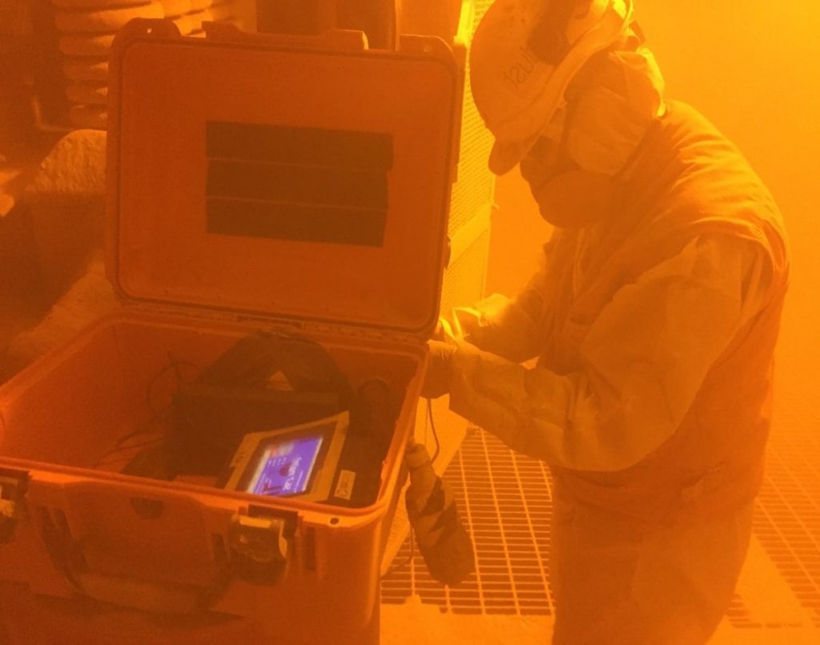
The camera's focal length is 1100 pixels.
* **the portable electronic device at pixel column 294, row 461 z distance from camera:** 5.0ft.
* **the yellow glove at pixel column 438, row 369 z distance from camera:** 5.8ft.
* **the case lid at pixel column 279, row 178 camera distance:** 5.7ft.
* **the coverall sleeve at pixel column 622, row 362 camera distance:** 5.2ft.
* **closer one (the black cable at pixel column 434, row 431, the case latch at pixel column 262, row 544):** The case latch.
